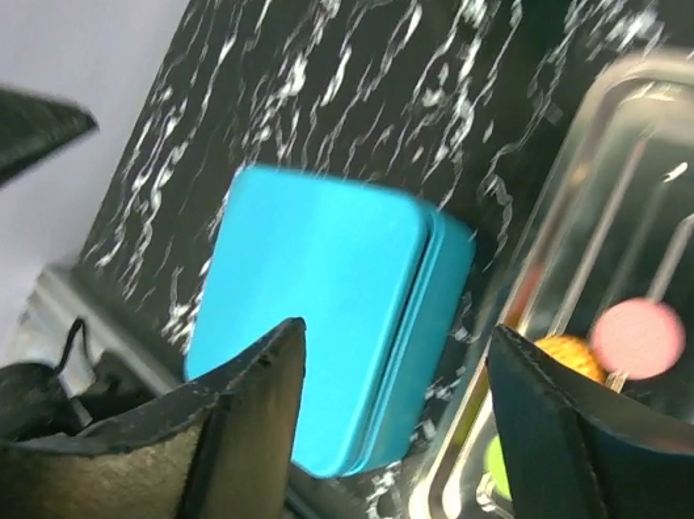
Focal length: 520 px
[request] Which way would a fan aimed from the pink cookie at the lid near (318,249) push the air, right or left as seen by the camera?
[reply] left
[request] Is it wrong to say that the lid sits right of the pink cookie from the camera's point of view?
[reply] yes
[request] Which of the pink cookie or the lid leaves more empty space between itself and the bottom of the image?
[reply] the lid
